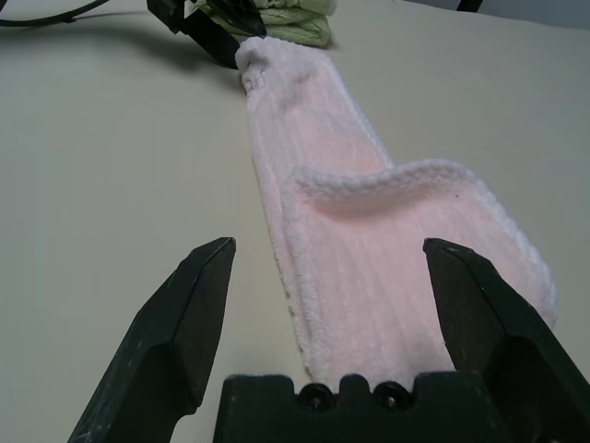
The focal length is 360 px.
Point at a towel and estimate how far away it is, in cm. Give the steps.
Pixel: (351, 214)
Endpoints: (269, 229), (474, 174)
Size in the image = √((474 - 269)² + (229 - 174)²) = 212 px
Physical size ≈ 12.4 cm
Depth = focal length · physical size / size in the image = 360 · 12.4 / 212 = 21.1 cm
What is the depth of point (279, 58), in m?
0.35
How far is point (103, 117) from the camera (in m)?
0.26
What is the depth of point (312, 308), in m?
0.18
